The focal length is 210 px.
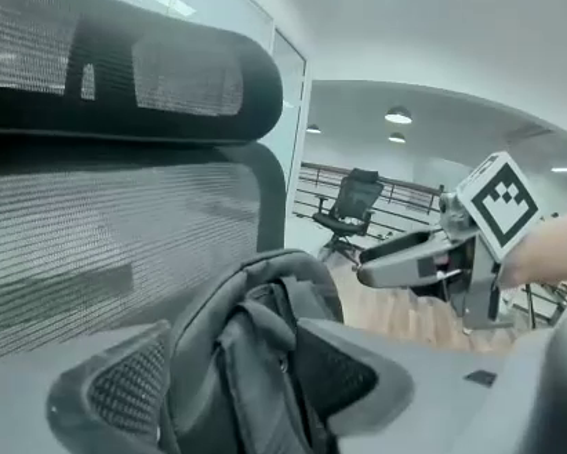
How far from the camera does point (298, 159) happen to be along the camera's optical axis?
275.1 cm

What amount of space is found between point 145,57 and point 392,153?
5943 millimetres

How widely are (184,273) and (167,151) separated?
143 millimetres

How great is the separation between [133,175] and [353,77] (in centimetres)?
291.8

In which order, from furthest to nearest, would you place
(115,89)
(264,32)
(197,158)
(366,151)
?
(366,151) > (264,32) > (197,158) > (115,89)

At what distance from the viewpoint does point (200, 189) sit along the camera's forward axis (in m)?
0.231

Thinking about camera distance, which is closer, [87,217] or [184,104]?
[87,217]

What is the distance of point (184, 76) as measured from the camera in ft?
0.513

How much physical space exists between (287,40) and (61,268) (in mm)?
2671

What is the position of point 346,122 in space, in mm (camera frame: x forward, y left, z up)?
(4827, -1629, 2510)

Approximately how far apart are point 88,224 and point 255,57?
251 mm

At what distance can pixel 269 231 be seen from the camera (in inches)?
14.02

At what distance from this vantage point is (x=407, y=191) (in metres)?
3.892

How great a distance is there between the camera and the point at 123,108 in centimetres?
11.5

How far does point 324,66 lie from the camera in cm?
232.8

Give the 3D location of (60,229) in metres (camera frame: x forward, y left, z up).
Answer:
(0.100, 0.165, -0.004)

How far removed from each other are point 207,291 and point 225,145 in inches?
6.46

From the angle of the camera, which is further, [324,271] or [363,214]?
[363,214]

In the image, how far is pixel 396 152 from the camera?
500.5 cm

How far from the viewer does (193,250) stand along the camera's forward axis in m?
0.236

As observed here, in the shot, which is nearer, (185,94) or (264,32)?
(185,94)

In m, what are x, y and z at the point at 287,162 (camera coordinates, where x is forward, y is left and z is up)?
(2.578, -0.069, 0.813)

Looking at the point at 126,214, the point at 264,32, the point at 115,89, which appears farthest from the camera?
the point at 264,32
